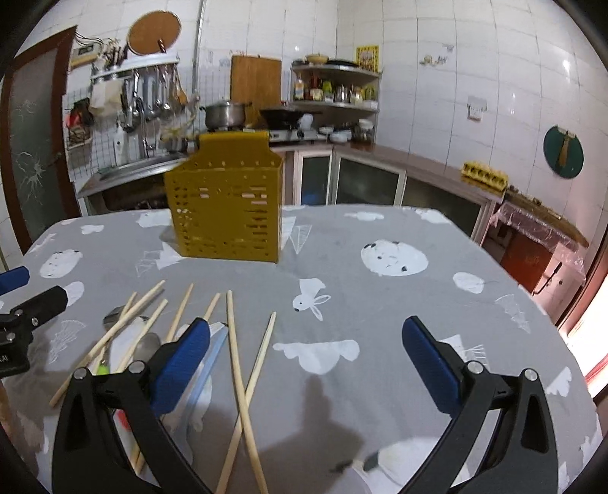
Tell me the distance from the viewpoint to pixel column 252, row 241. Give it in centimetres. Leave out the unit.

30.2

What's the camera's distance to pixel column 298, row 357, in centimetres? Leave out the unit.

19.5

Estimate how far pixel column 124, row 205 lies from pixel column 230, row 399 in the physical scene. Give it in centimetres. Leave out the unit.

111.3

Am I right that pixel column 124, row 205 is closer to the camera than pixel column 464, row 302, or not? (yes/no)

no

